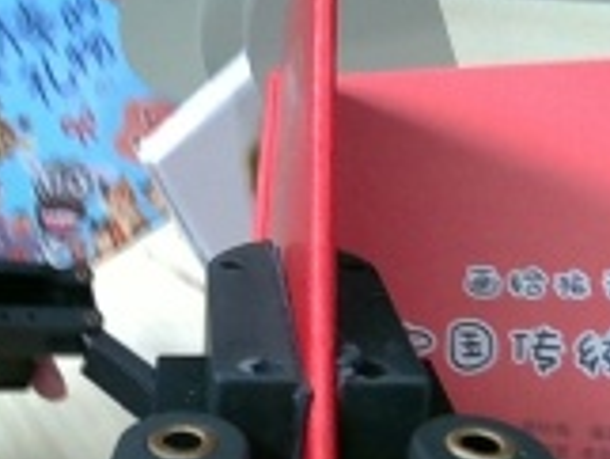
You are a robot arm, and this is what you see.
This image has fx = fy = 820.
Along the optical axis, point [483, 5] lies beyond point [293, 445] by 530 mm.
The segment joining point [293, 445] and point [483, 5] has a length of 573 mm.
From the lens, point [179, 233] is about 520 mm away.
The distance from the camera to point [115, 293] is 491 mm.
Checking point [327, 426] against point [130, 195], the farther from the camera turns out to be point [130, 195].
